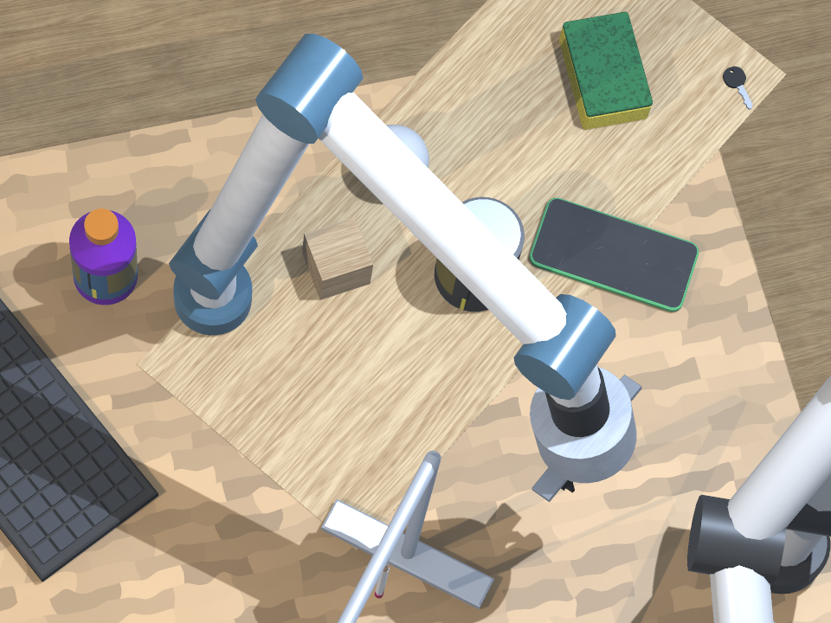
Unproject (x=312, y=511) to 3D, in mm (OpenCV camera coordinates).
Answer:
(-94, 182, 2508)

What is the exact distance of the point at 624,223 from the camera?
262.1 centimetres

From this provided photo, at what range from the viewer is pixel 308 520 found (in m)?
2.505

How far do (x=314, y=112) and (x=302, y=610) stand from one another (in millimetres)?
629

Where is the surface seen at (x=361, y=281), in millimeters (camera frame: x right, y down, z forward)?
(-50, -28, 2574)

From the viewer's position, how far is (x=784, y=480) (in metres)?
2.199

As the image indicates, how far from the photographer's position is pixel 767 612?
224.2cm

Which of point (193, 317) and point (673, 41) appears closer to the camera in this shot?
point (193, 317)

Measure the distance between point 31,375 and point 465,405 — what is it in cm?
39.9

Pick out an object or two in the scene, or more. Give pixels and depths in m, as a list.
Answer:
- phone (614, 254): 2.609 m
- pencil (382, 582): 2.334 m

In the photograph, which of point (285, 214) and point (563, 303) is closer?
point (563, 303)

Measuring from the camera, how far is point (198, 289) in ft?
8.098

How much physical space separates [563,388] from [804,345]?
148.6 cm

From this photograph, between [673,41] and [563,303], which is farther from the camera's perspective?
[673,41]

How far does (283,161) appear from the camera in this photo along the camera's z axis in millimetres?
2132

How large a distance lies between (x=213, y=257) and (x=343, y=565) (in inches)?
12.25

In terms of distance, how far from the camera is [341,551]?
2.497 metres

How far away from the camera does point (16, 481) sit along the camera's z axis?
2.481 m
